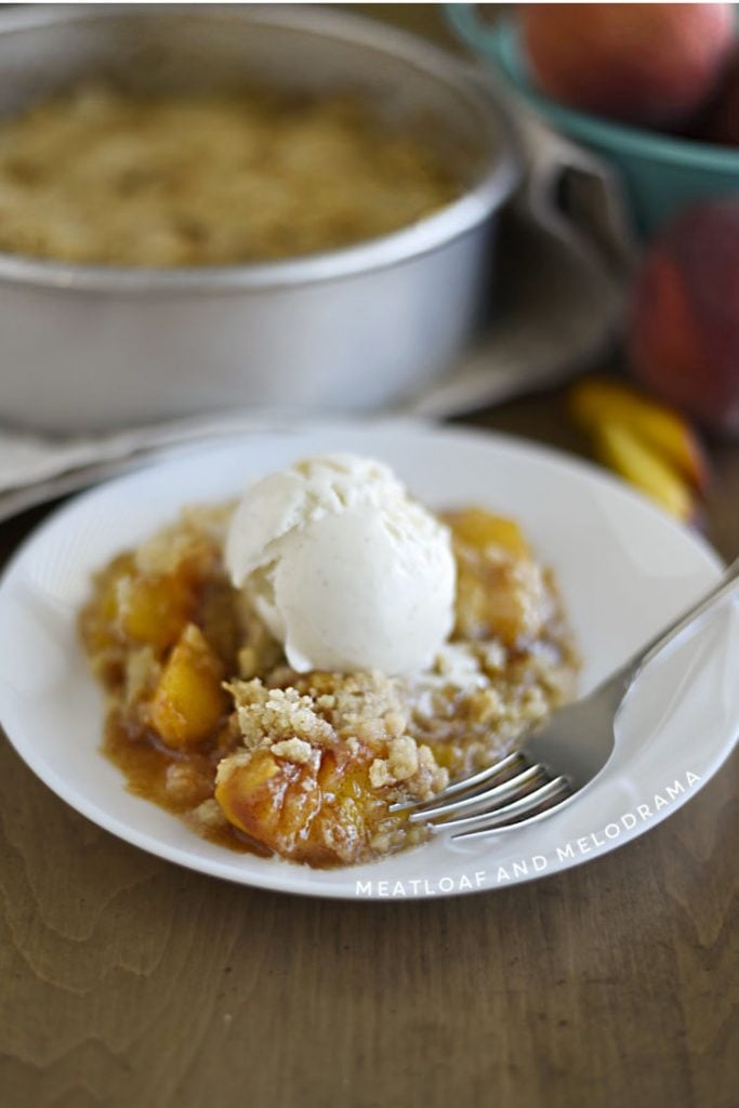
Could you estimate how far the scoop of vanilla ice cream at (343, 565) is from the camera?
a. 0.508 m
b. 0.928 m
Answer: a
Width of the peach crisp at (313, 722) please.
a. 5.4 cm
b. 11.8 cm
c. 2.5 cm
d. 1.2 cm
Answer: b
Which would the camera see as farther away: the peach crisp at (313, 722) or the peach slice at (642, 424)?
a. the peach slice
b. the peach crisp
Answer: a
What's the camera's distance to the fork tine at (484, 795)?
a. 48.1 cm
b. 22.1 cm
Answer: a
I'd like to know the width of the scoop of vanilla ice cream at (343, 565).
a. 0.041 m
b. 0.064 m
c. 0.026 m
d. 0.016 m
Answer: b
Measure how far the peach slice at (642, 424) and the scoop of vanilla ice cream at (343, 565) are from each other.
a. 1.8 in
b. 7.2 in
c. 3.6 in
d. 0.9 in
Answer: b
